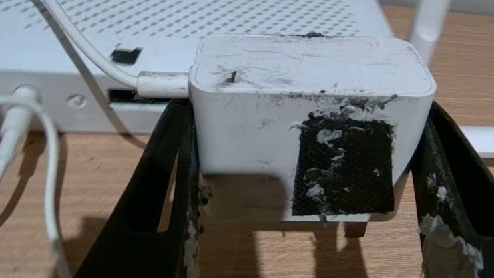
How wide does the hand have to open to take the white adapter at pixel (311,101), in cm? 5.5 cm
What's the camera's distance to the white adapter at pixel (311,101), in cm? 9.9 cm
